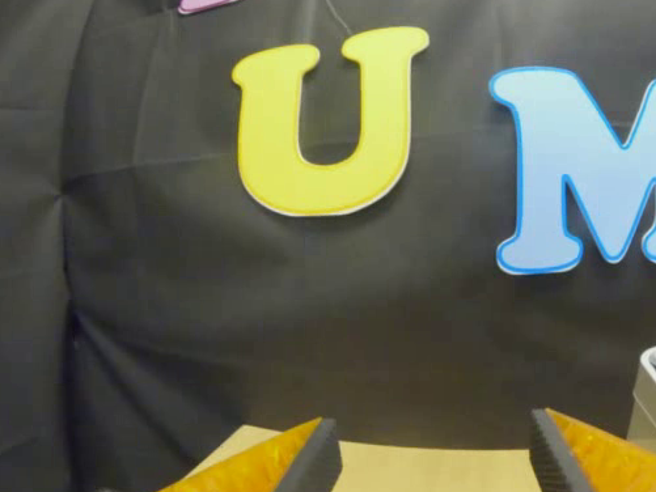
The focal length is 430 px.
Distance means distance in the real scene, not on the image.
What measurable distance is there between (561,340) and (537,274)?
130mm

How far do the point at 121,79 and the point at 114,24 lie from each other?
0.234 meters

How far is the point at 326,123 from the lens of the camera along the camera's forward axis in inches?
26.05

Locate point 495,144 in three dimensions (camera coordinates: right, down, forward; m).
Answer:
(0.243, -0.173, 0.567)

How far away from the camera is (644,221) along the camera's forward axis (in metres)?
0.477

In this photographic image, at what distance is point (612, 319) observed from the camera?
51.0cm

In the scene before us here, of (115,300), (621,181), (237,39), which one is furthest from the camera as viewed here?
(115,300)

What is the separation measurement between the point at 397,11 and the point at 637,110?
447 mm

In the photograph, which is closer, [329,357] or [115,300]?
[329,357]

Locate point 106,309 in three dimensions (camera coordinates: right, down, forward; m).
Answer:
(-0.518, 0.160, 0.859)

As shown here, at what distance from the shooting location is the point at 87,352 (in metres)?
0.900

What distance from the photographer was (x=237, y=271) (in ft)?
2.380

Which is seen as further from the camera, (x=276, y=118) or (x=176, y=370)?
(x=176, y=370)

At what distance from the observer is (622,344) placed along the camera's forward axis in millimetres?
506

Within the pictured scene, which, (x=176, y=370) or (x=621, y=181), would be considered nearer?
(x=621, y=181)

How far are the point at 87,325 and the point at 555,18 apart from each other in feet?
3.974

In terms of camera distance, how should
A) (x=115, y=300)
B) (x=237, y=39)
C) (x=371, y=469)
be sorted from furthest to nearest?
(x=115, y=300) → (x=237, y=39) → (x=371, y=469)

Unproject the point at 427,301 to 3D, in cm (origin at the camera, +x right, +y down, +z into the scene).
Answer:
(14.9, 9.7, 61.6)

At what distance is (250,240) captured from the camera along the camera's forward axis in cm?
71.3

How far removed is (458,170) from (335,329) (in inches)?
13.56

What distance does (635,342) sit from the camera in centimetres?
49.1

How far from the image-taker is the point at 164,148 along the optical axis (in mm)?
780

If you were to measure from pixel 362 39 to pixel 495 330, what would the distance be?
58.6cm
